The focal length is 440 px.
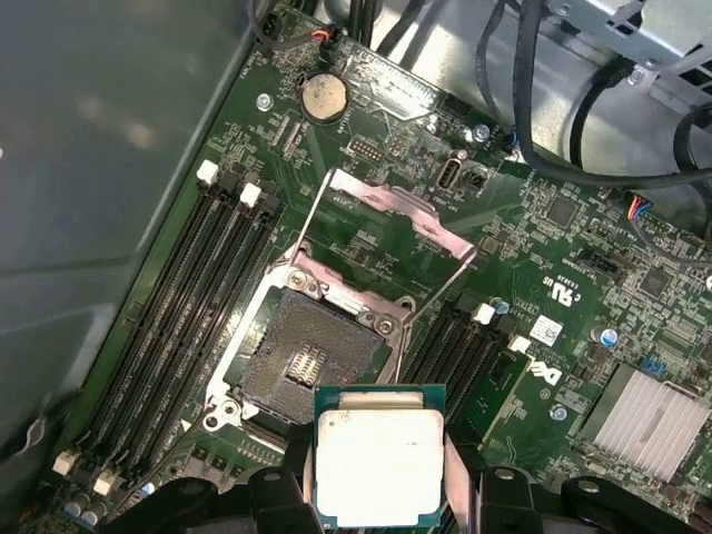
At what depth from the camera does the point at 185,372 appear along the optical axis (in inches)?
8.30

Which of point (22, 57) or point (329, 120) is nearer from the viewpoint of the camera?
point (22, 57)

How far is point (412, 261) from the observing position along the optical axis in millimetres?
211

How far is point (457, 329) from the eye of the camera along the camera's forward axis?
0.688ft

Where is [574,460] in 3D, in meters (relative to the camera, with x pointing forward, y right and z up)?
(0.221, 0.111, -0.095)

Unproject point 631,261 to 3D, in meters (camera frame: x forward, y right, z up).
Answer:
(0.213, 0.135, 0.005)

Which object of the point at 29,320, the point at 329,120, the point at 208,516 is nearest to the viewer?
the point at 208,516

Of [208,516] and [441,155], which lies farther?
[441,155]

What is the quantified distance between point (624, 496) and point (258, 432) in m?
0.160

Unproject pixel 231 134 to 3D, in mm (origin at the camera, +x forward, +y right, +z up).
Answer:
(204, -58, 64)

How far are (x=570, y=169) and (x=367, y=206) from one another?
95 mm

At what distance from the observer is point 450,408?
21.5 centimetres

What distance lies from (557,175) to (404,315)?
0.312ft

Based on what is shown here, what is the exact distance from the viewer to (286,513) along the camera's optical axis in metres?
0.089

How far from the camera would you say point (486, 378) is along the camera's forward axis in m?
0.208

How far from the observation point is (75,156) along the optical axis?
0.424ft

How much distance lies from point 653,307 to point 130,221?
24.6cm

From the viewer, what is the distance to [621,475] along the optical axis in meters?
0.223

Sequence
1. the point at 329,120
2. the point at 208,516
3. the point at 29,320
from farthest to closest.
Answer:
the point at 329,120 → the point at 29,320 → the point at 208,516

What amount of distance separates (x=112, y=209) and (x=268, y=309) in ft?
0.260

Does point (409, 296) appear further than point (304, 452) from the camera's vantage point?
Yes

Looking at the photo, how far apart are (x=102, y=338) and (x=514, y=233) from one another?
8.10 inches

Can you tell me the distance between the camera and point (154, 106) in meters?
0.155
